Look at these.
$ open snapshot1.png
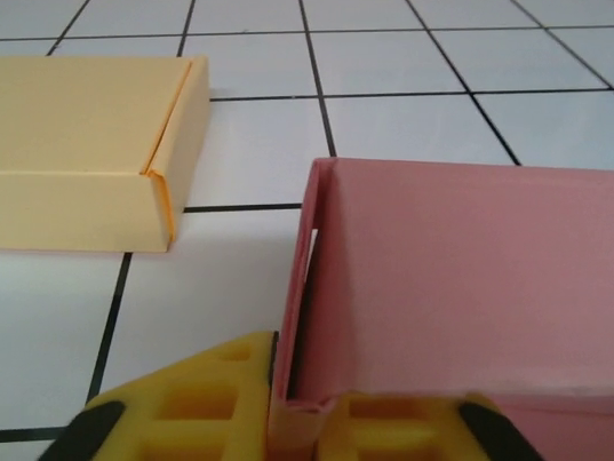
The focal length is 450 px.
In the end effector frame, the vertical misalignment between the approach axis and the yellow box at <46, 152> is 4 mm up.
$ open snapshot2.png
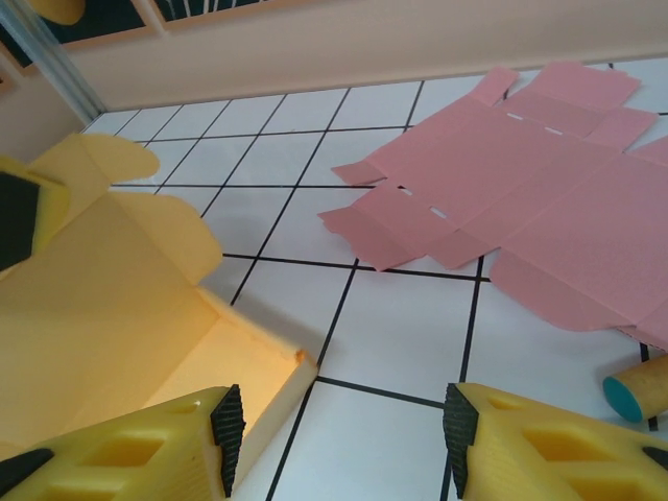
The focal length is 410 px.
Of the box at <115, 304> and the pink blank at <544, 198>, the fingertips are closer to the box.
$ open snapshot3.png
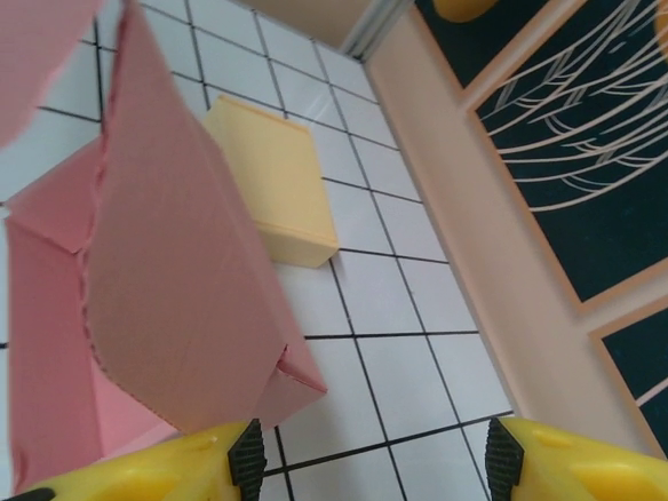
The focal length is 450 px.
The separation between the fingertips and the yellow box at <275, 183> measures 341 mm.
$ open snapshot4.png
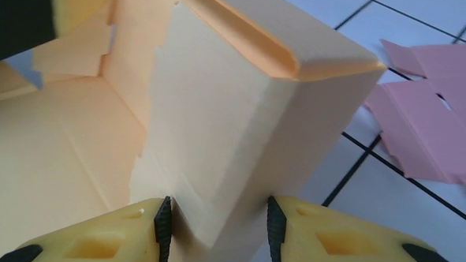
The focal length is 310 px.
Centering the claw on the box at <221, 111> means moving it 0 mm right and 35 mm up.
